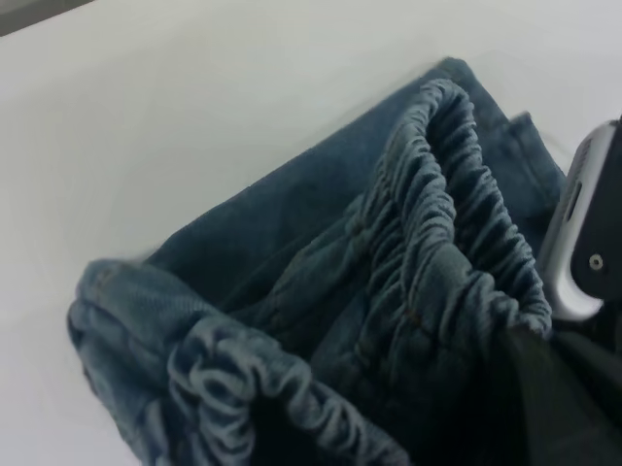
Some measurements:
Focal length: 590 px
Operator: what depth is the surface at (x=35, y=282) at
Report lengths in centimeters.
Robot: The depth is 33.3 centimeters.
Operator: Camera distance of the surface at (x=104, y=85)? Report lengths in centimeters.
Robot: I'd estimate 36.5 centimeters.
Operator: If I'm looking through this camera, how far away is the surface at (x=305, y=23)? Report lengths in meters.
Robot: Depth: 0.394 meters.
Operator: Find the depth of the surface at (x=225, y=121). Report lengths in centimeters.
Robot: Looks like 37.1 centimeters.
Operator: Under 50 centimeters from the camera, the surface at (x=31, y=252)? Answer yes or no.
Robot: Yes
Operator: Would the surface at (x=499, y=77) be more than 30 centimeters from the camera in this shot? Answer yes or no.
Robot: Yes
